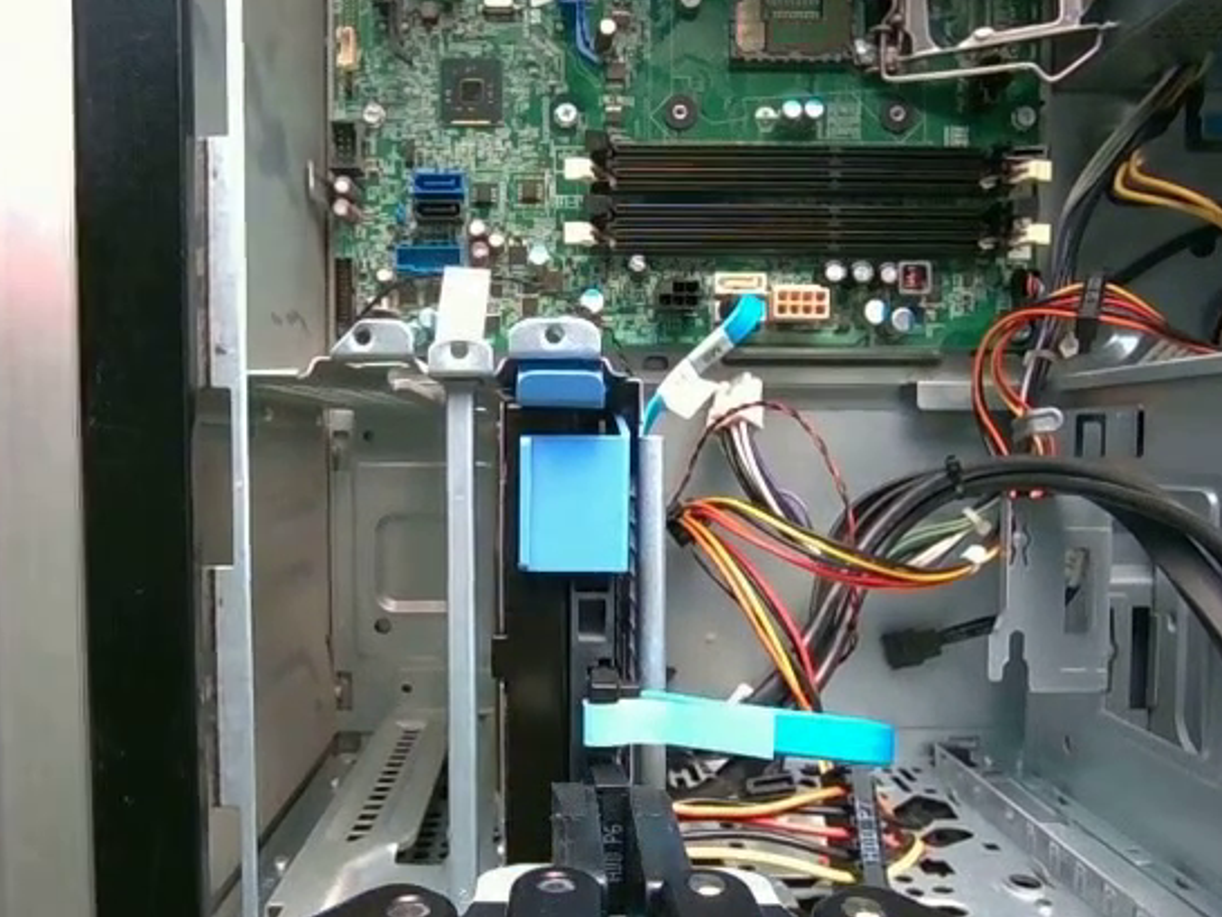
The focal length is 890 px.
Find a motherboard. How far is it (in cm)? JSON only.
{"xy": [655, 126], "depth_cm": 30.2}
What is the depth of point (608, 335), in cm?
30.5
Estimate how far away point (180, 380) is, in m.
0.151
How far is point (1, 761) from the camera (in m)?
0.332
